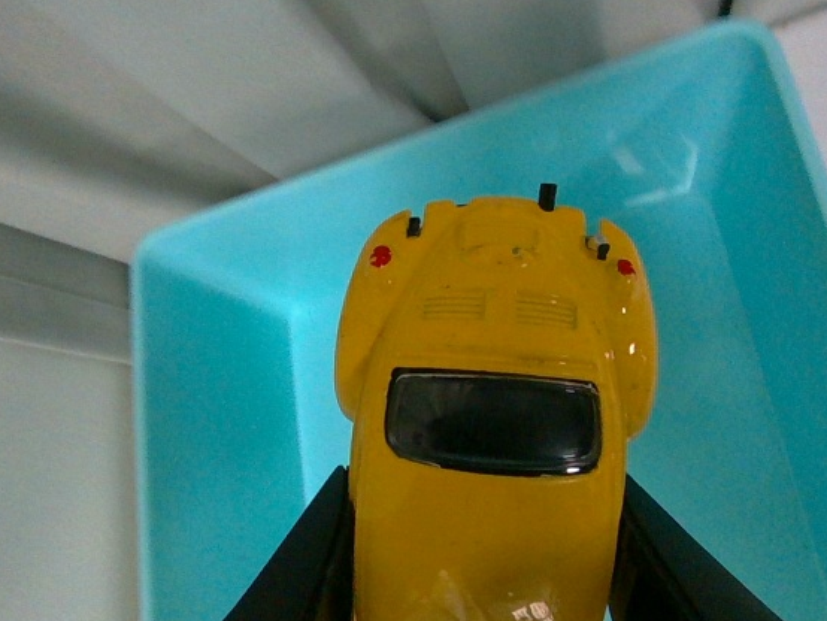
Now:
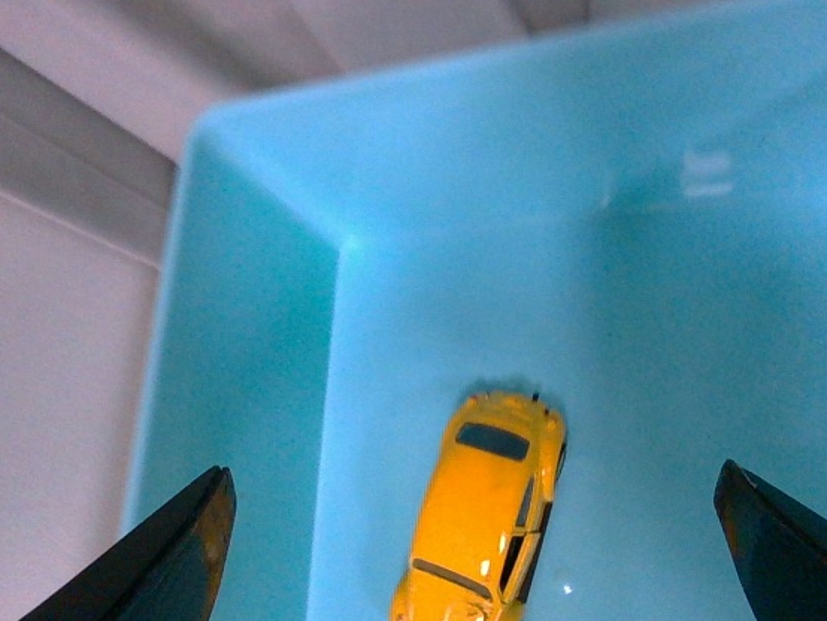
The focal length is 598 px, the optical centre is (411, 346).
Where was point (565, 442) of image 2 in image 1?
hidden
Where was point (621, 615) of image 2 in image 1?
hidden
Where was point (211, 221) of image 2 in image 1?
[172, 328]
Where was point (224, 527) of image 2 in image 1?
on the gripper
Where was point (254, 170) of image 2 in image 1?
[200, 273]
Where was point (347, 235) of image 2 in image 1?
[291, 305]
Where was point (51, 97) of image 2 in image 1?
[5, 237]
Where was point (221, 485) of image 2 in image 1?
on the gripper
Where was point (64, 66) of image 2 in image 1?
[13, 211]
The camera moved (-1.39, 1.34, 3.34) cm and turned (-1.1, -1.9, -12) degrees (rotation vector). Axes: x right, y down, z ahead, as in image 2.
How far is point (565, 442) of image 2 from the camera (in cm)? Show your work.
In image 1: hidden, so can't triangulate
Estimated depth ≈ 23.5 cm
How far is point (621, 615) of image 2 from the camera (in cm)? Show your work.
In image 1: hidden, so can't triangulate
Estimated depth ≈ 21.9 cm
